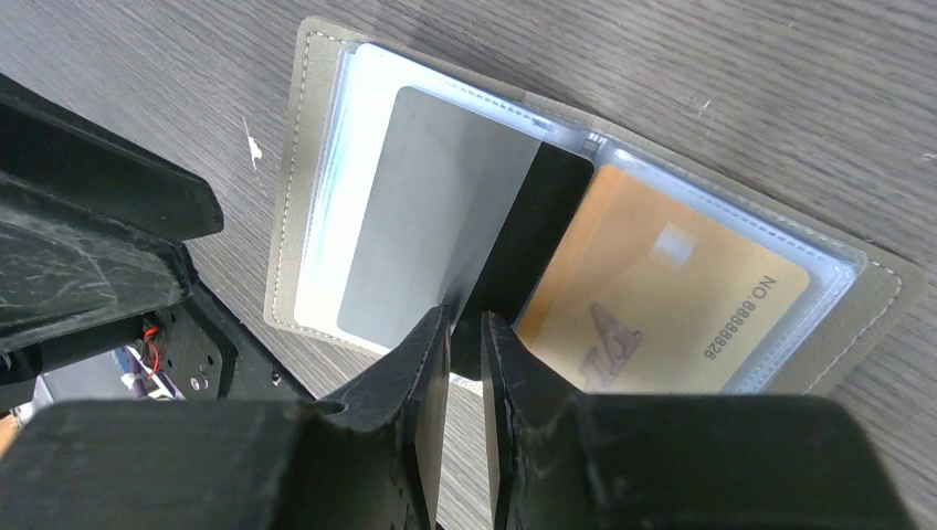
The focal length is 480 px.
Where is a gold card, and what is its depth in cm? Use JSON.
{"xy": [662, 297], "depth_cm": 12.0}
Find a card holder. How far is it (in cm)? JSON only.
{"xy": [356, 71], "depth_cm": 12.0}
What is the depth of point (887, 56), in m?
0.09
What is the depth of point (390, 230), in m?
0.14
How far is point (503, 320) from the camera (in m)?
0.13
